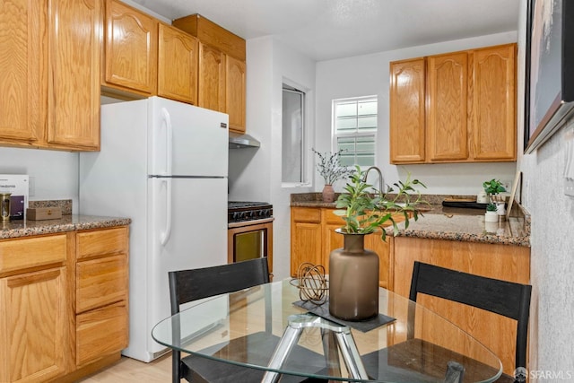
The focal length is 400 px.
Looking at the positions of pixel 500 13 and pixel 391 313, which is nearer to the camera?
pixel 391 313

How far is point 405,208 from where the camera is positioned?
1.06m

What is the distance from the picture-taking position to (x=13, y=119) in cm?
224

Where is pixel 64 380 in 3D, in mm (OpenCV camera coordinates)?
(-1281, 1087, 2270)

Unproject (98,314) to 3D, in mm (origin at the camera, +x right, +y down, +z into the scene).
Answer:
(-1149, 748, 2404)

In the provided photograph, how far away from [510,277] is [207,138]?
2.13 metres

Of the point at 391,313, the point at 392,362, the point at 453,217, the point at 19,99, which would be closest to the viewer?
the point at 392,362

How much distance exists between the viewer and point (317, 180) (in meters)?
4.96

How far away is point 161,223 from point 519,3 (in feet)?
10.7

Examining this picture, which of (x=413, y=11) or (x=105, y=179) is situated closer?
(x=105, y=179)

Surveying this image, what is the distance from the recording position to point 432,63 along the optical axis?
3.91 m

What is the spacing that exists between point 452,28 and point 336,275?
3.55m

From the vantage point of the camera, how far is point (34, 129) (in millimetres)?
2346

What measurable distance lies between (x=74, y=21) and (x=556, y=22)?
2704 mm

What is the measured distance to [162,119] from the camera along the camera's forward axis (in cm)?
257

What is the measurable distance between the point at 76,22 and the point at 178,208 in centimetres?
135

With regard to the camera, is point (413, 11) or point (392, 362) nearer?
point (392, 362)

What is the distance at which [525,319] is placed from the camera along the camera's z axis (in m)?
1.19

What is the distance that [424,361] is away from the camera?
1.00 meters

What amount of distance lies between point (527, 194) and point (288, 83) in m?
2.93

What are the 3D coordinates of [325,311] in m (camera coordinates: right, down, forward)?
(0.12, 0.37, 1.23)

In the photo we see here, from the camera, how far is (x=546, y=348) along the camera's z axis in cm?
102

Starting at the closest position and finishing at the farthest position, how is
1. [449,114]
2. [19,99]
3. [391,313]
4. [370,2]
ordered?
[391,313]
[19,99]
[370,2]
[449,114]
